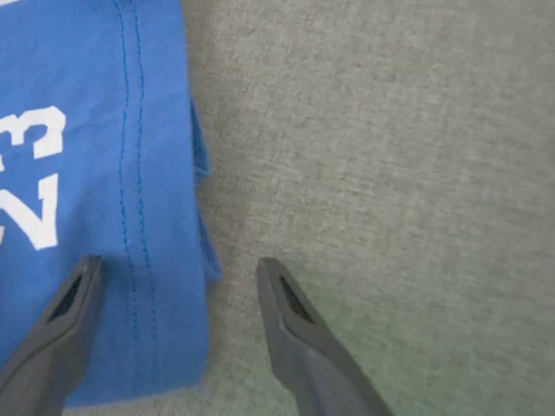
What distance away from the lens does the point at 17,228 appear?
0.105 metres

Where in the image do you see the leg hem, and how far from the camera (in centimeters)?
(145, 171), 11.0 centimeters

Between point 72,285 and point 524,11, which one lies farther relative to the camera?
point 524,11

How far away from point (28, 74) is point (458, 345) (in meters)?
0.153

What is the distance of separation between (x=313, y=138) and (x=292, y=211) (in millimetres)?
24

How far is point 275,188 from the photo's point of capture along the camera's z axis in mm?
123

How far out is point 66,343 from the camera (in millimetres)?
72

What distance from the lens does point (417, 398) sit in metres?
0.112

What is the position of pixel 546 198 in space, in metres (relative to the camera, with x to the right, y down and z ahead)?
(0.072, -0.002, 0.127)

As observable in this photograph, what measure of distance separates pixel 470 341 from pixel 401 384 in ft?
0.070

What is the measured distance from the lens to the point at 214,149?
0.125 metres

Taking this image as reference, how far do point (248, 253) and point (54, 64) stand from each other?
90 millimetres

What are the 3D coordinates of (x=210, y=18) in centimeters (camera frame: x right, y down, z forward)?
(-2.3, -6.6, 13.8)

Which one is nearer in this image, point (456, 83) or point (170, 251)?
point (170, 251)

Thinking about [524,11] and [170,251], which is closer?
[170,251]

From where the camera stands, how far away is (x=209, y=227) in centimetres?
11.9

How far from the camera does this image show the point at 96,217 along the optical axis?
0.108 m

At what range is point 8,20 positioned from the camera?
0.412 ft
